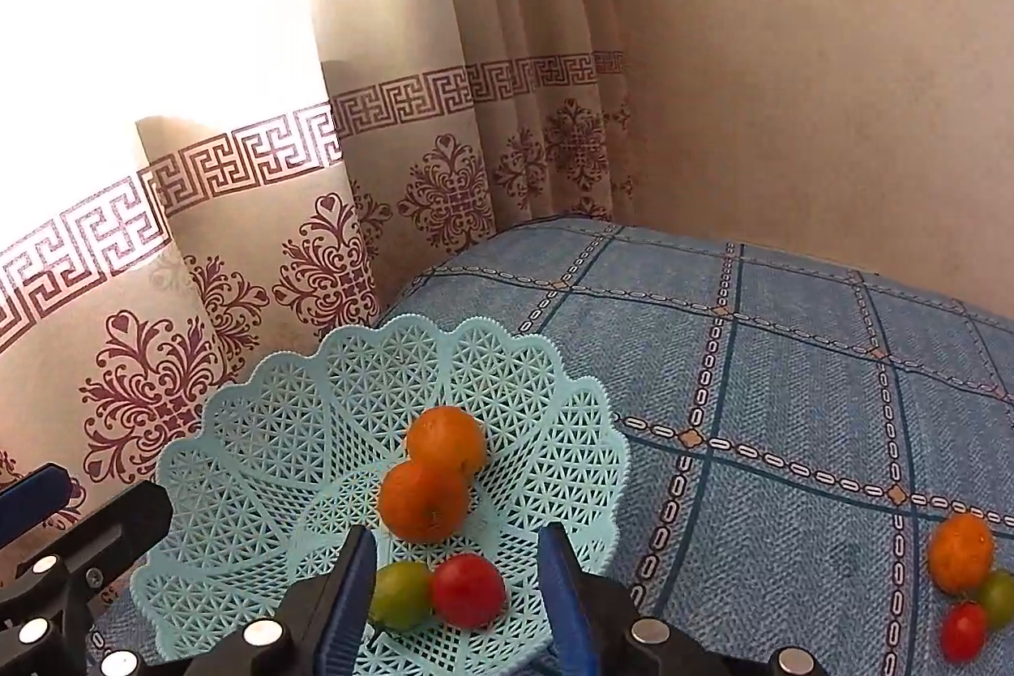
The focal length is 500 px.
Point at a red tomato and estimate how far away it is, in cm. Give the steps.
Pixel: (468, 590)
Endpoints: (431, 591), (506, 591)
Size in the image = 506 - 431 = 75 px
Physical size ≈ 2.8 cm
Depth = focal length · physical size / size in the image = 500 · 2.8 / 75 = 18.7 cm
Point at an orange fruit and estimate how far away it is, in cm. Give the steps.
Pixel: (422, 502)
Endpoints: (379, 491), (466, 516)
Size in the image = √((466 - 379)² + (516 - 491)²) = 91 px
Physical size ≈ 3.9 cm
Depth = focal length · physical size / size in the image = 500 · 3.9 / 91 = 21.4 cm
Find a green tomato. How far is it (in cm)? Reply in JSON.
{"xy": [400, 601], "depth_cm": 18.0}
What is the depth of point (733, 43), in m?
0.655
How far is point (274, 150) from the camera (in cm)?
30.4
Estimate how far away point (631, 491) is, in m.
0.229
